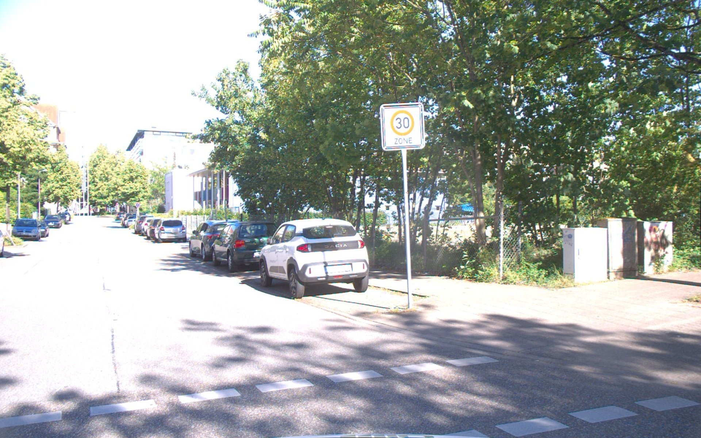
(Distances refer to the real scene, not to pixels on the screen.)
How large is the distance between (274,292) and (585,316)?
6642 millimetres

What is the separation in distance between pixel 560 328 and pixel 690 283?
4.11 m

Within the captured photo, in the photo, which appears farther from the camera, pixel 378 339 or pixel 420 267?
pixel 420 267

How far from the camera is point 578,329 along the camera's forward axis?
7.56 m

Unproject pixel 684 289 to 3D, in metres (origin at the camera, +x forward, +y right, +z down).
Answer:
(9.69, 5.39, 1.17)

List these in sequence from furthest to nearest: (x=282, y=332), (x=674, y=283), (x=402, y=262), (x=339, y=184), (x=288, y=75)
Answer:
(x=339, y=184)
(x=402, y=262)
(x=288, y=75)
(x=674, y=283)
(x=282, y=332)

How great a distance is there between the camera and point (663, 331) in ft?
24.0

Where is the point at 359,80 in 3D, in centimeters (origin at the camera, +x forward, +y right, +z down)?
(1665, 10, -364)

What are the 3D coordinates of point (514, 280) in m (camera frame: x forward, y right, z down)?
(11.56, 3.11, 1.21)

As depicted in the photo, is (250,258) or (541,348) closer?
(541,348)

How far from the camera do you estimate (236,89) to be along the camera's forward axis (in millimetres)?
31188

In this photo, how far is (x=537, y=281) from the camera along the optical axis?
11352mm

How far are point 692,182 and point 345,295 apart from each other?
8395 millimetres

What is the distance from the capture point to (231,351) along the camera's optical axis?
699 centimetres

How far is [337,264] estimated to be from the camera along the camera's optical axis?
37.4 feet

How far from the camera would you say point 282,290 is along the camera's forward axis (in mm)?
13075

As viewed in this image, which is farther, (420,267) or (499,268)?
(420,267)

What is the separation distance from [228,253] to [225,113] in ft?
43.4

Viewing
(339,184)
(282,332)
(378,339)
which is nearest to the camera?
(378,339)

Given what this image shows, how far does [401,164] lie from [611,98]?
7.00 meters

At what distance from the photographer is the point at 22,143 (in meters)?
20.8

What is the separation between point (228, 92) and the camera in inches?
1104

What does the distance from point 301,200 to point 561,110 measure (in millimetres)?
15398
